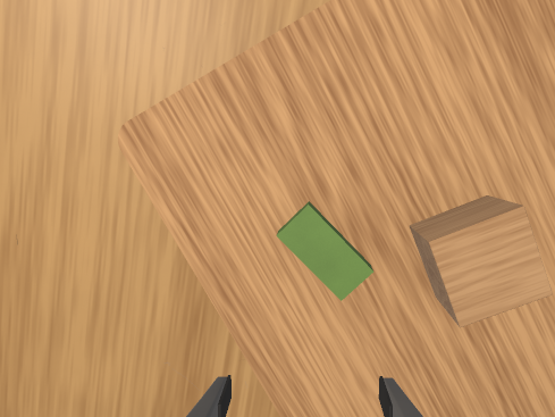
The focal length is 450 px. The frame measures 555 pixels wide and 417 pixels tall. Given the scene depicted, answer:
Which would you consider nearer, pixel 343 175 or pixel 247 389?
pixel 343 175

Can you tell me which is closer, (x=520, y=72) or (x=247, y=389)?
(x=520, y=72)

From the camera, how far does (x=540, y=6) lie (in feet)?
0.922

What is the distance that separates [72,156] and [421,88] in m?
0.244

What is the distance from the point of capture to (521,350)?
31.1 cm

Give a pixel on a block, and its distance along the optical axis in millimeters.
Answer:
(325, 251), 295 millimeters

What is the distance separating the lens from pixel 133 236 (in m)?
0.327

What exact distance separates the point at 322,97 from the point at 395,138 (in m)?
0.056

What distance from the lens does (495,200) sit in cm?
27.8

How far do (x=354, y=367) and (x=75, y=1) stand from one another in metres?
0.318

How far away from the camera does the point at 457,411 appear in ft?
1.056

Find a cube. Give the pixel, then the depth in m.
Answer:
[481,259], 0.250 m

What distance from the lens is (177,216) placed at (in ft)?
1.050

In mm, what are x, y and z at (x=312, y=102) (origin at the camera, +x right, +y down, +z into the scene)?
(24, -70, 301)

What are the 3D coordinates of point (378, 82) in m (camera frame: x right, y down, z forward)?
(0.067, -0.083, 0.296)

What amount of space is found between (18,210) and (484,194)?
0.330 metres

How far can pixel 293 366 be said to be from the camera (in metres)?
0.328

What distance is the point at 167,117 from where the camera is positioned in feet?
1.021
